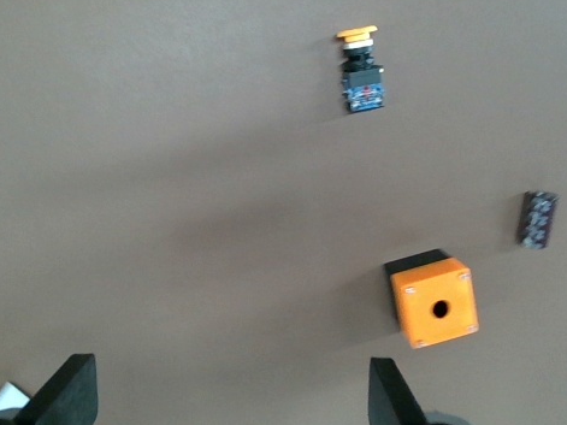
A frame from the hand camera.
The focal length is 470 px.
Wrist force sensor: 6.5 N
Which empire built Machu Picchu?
Machu Picchu was built by the Inca Empire.
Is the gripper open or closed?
It's open
Any idea how far the small dark block at pixel [539, 220] is from the yellow-capped button at pixel [361, 71]? Roughly is fine. Tell me briefly.
approx 27cm
What's the depth of the small dark block at pixel [539, 220] in this frame? Roughly is fine. Tell me briefly.
Roughly 53cm.
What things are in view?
An orange and black cube, a yellow-capped component, a small dark patterned block, gripper fingers
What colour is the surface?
The surface is a brownish grey.
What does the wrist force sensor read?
The wrist force sensor reads 6.5 N.
